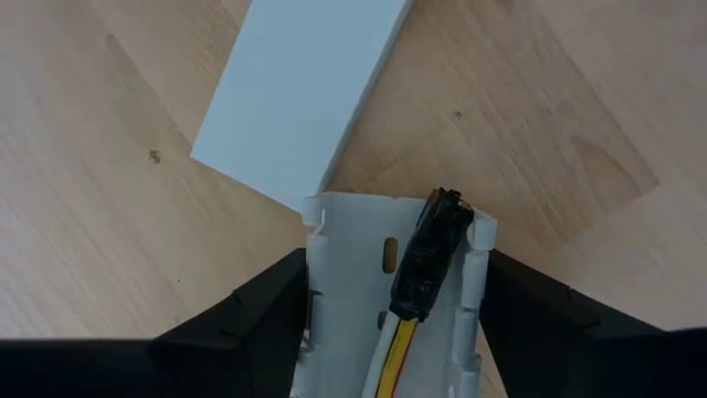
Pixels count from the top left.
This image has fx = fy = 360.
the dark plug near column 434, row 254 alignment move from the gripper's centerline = Right 10 mm; up 11 mm
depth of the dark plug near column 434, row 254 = 93 mm
